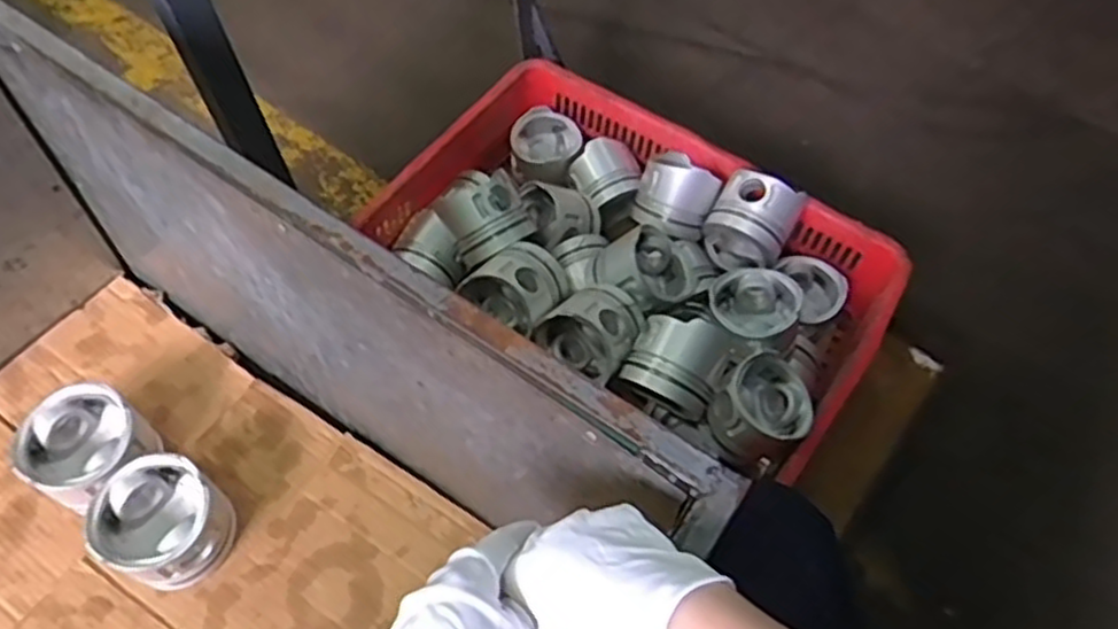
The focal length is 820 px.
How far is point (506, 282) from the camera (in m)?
0.95
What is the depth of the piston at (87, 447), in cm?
79.9
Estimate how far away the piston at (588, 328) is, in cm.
97.4
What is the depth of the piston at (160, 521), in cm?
76.7
